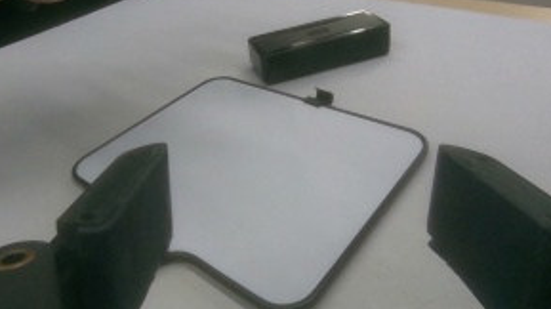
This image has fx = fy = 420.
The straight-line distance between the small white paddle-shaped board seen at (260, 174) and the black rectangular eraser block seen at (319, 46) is 152 mm.
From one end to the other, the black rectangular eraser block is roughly 129 mm.
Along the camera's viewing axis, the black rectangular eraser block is 365 mm out.
